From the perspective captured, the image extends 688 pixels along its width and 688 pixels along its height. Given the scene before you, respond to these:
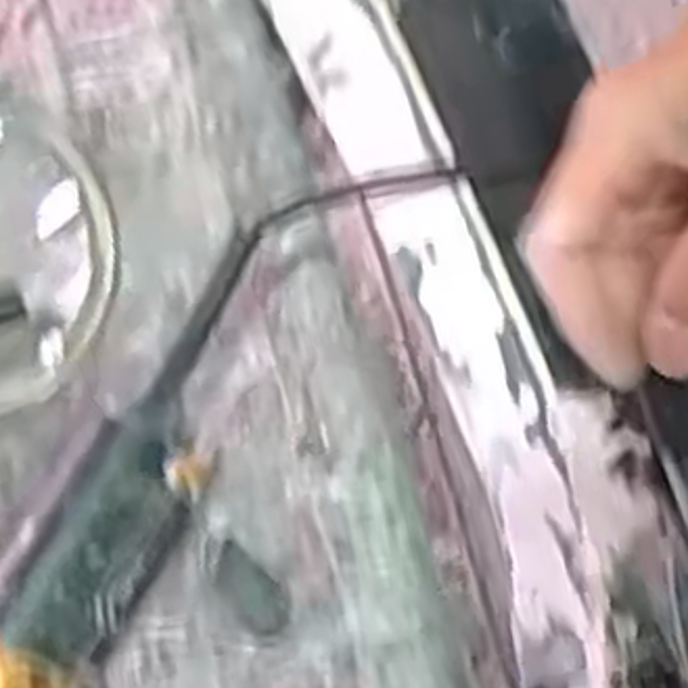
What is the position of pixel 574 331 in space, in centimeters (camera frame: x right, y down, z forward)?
(6.4, -0.3, 40.4)

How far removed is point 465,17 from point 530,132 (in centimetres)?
5.6

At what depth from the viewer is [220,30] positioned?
0.629 m

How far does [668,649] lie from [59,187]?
306mm

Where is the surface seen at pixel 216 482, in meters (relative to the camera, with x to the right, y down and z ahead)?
(-0.048, 0.052, 0.548)

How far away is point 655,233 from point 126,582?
0.215m

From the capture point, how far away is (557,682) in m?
0.466

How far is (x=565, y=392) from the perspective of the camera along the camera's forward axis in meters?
0.480

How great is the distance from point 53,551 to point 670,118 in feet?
0.826

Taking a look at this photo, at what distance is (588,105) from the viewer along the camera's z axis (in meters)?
0.385

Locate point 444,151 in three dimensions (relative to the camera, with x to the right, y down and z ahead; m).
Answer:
(0.036, -0.068, 0.524)

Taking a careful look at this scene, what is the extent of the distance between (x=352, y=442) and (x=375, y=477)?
1.8cm

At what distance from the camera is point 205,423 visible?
56.3cm

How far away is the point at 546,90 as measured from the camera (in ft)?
1.769

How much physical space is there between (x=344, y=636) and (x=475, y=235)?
15.3 cm

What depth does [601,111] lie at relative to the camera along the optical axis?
1.256ft

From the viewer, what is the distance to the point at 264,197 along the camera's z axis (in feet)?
1.946

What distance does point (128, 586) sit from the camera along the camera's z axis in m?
0.498
